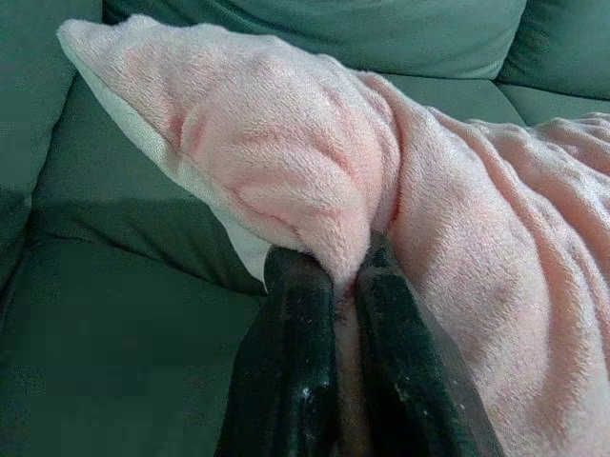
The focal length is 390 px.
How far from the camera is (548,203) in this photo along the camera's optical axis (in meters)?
0.121

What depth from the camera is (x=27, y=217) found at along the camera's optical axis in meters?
0.269

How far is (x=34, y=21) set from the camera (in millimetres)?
276

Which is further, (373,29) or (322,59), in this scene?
(373,29)

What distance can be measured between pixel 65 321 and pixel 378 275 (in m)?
0.234

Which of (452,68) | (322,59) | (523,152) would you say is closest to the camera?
(322,59)

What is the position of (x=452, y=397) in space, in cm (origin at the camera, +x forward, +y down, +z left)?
(5.6, 2.4, -2.1)

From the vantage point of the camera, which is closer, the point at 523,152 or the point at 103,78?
the point at 103,78

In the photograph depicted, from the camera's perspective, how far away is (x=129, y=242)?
282 mm

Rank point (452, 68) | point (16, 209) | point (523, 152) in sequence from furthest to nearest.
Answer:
point (452, 68) → point (16, 209) → point (523, 152)

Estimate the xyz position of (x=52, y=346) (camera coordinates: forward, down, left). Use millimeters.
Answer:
(227, 69, 148)

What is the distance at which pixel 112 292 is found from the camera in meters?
0.255

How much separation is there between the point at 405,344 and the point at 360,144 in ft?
0.171

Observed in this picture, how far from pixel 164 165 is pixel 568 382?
104 millimetres

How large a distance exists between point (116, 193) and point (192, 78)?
23.1 cm

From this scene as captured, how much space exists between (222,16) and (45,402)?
0.379 metres

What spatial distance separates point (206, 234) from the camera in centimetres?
29.6

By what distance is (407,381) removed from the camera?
5.7cm

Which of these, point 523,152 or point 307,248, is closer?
point 307,248

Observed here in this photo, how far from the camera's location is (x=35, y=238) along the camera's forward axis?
0.271 m

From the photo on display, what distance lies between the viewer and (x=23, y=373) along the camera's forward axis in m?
0.215

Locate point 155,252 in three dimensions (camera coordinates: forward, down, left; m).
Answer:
(0.283, 0.018, 0.109)
